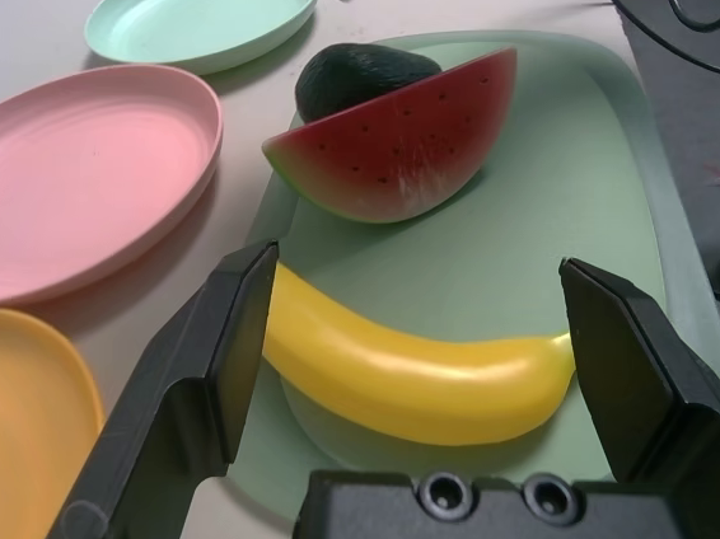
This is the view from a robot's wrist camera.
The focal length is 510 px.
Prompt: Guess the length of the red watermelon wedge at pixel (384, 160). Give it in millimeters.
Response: About 104 millimeters.

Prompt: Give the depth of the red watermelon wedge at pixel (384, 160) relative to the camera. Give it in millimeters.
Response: About 227 millimeters.

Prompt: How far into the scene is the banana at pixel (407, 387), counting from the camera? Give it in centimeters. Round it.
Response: About 17 centimeters.

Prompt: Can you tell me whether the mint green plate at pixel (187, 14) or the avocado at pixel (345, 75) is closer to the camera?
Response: The avocado.

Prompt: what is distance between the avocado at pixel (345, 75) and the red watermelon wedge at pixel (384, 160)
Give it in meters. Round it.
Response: About 0.05 meters.

